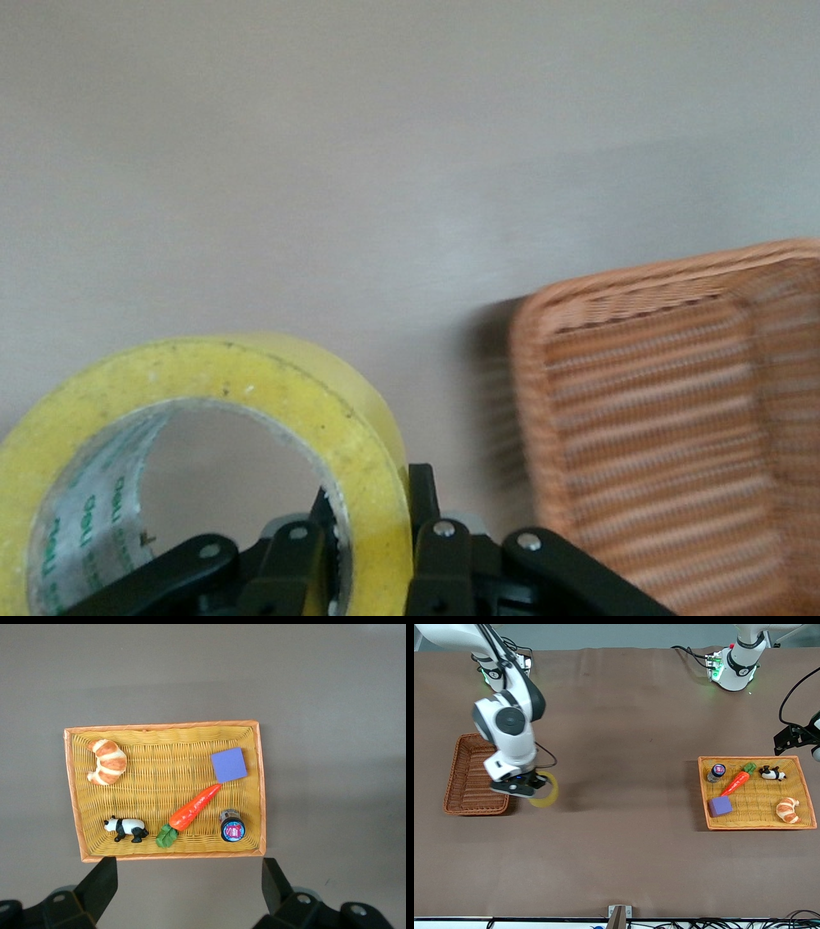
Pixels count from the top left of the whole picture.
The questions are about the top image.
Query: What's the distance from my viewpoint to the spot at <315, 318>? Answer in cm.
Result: 33 centimetres.
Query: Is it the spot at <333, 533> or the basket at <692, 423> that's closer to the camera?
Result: The spot at <333, 533>.
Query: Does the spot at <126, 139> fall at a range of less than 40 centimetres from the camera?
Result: Yes.
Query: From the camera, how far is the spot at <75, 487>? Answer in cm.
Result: 12 centimetres.
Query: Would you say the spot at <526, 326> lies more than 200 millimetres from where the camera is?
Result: Yes.
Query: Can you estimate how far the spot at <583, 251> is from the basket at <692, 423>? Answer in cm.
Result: 15 centimetres.
